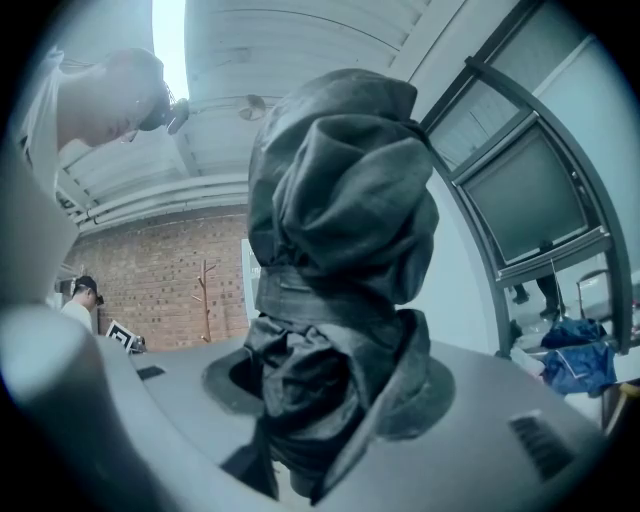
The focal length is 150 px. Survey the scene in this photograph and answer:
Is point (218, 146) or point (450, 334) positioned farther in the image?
point (218, 146)

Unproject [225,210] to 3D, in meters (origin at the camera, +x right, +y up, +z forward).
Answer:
(-1.162, 0.516, 1.551)

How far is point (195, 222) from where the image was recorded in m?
1.394

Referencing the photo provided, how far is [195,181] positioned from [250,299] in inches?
49.86

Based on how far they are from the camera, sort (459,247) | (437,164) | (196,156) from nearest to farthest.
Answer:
(459,247) → (437,164) → (196,156)

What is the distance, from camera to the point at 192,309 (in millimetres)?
1116

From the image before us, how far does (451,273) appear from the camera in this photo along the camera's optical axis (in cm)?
82.0

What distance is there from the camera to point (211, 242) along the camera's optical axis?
1.384m

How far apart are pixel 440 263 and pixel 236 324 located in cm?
173.3

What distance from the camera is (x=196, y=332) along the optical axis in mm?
1058

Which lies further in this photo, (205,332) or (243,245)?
(243,245)

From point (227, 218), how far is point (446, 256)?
207.5 cm

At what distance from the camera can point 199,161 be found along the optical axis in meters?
1.244

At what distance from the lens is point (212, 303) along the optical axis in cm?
119.6

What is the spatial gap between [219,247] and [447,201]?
205.0 cm

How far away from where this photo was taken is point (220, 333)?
112.6 centimetres

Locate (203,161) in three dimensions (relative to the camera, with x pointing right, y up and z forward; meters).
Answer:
(-1.361, 1.046, 1.268)
